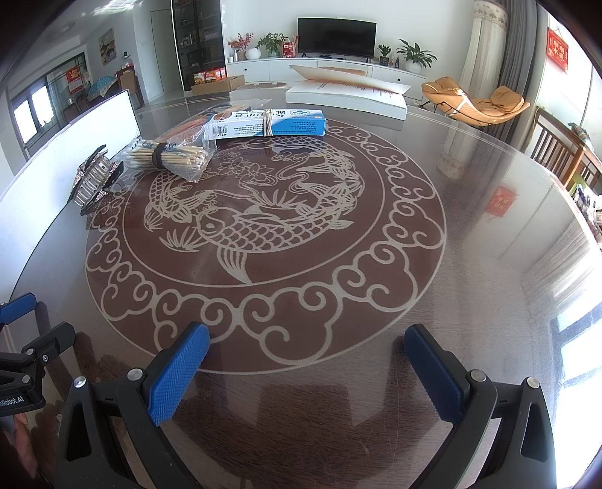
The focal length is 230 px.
**Question:** What's farther from the viewpoint: pixel [169, 254] or pixel [210, 211]? Answer in a sentence.
**Answer:** I think pixel [210, 211].

**Question:** Is pixel [312, 363] nearer the camera than pixel [321, 261] is? (Y/N)
**Answer:** Y

**Question:** From where the camera is, is pixel [461, 341] the more distant one compared to pixel [455, 115]? (Y/N)
**Answer:** N

**Question:** How far from the camera would you say pixel [400, 245] is, in centimeters? No need to be exact. Tell me briefly.
**Answer:** 15 centimeters, roughly.

**Question:** For the log: distance between pixel [455, 115] and pixel [400, 245], in centimeters? No need to be exact. Tell me briefly.
**Answer:** Approximately 197 centimeters.

